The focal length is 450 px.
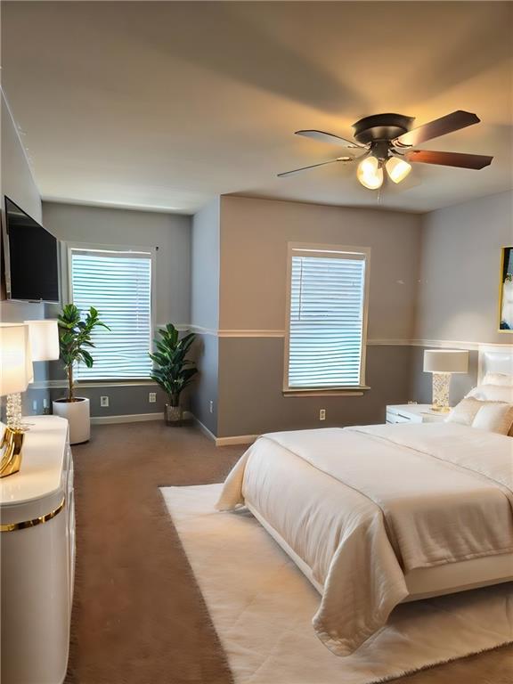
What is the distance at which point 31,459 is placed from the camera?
1.98 meters

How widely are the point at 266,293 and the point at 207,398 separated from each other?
1424 millimetres

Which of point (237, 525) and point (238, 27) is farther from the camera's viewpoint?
point (237, 525)

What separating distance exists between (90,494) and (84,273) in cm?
292

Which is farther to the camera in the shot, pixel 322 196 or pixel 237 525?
pixel 322 196

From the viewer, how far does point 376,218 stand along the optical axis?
535cm

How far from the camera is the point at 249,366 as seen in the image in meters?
4.98

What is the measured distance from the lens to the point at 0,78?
7.72 ft

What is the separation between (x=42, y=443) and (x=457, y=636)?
84.8 inches

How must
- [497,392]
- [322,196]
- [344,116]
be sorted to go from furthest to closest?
[322,196]
[497,392]
[344,116]

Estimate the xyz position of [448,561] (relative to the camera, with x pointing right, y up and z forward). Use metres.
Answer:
(0.90, -1.03, 2.13)

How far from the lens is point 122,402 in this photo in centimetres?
580

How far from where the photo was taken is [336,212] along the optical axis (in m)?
5.17

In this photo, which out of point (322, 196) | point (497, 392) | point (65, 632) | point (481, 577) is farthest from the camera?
point (322, 196)

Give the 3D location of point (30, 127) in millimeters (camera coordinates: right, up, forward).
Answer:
(-1491, 1414, 2996)

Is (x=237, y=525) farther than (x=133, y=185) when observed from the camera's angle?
No

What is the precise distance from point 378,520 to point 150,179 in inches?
137

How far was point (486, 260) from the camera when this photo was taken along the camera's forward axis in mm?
4492

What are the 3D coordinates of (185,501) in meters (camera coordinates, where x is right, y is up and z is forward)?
(-0.55, -1.24, 3.51)

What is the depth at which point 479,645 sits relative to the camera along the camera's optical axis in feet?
6.72

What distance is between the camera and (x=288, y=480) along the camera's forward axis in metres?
2.66

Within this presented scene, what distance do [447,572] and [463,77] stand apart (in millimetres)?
2430

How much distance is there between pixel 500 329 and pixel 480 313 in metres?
0.30
